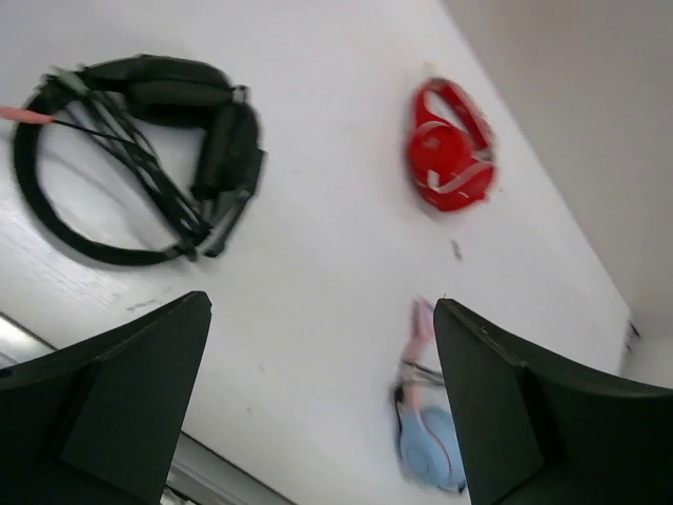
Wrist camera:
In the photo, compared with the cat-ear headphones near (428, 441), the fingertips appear higher.
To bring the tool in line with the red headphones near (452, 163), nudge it right.
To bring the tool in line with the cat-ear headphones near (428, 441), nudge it right.
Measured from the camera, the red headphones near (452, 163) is 0.508 m away.
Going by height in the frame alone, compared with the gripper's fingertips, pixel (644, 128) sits higher.
